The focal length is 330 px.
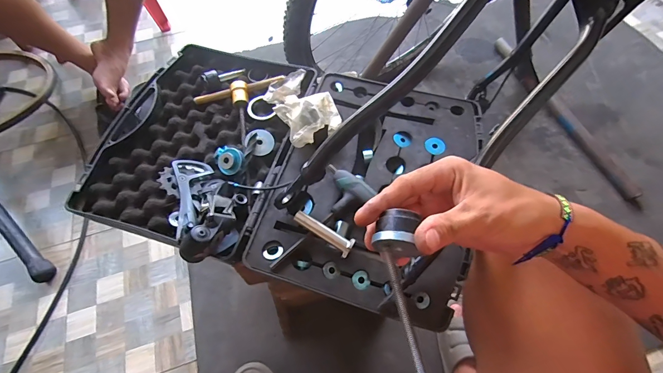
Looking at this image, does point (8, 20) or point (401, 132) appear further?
point (8, 20)

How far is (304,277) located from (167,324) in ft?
1.97

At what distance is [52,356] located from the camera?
2.535 ft

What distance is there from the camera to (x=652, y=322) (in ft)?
0.89

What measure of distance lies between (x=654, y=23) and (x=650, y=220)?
0.95m

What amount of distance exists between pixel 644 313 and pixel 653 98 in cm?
122.2

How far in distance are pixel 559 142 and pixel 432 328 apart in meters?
0.91

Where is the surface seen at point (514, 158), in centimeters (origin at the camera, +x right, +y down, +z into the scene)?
(55.0, -8.3, 98.3)

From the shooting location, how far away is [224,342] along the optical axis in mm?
751

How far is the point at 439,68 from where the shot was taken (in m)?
1.17

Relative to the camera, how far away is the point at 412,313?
36.8 cm

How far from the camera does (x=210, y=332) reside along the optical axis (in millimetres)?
769

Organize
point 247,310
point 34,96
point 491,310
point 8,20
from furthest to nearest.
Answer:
point 34,96
point 8,20
point 247,310
point 491,310

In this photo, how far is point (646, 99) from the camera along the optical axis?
1.08 metres

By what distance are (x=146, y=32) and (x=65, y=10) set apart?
504mm

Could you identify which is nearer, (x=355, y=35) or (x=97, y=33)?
(x=355, y=35)

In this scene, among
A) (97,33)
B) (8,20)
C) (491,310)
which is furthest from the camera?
(97,33)

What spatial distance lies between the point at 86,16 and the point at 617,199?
2.07 m

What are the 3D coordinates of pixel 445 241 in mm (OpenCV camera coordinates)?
(80, 39, 228)

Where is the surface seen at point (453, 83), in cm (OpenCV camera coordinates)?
(42.0, -35.4, 112.9)

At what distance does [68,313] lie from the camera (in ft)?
2.67

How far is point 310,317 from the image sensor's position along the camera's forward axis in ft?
2.32

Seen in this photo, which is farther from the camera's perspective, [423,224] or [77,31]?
[77,31]
